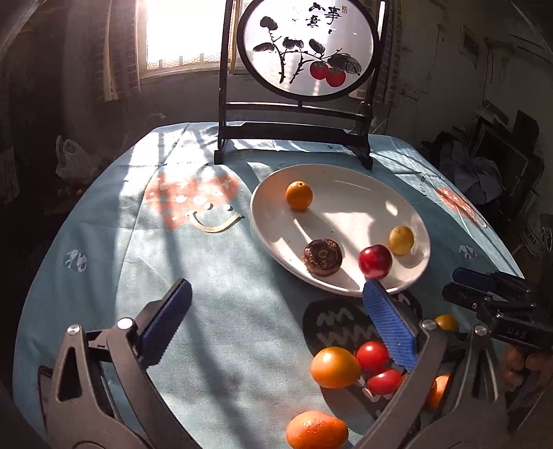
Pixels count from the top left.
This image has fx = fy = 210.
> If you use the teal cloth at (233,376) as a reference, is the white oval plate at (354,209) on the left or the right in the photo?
right
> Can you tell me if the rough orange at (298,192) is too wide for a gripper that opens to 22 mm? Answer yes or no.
yes
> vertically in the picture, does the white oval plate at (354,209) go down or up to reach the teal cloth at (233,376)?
down
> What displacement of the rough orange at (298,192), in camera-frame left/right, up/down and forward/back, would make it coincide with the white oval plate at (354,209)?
right by 94 mm / down by 22 mm / forward by 29 mm
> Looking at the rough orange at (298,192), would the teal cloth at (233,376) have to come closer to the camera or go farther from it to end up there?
farther
